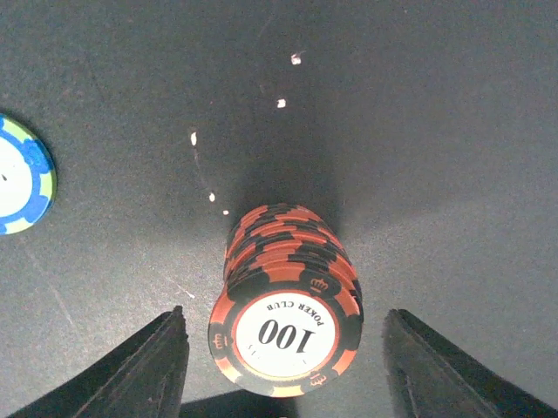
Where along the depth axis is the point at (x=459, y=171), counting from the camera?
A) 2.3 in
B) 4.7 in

B

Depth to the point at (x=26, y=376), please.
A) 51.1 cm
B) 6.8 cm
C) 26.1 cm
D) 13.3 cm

D

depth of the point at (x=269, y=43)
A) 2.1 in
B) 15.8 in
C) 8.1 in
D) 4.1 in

D

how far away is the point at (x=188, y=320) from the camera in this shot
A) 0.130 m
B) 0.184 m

A

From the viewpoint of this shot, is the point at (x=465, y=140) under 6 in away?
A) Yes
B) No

A

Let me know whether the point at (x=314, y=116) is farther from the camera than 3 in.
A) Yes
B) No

A

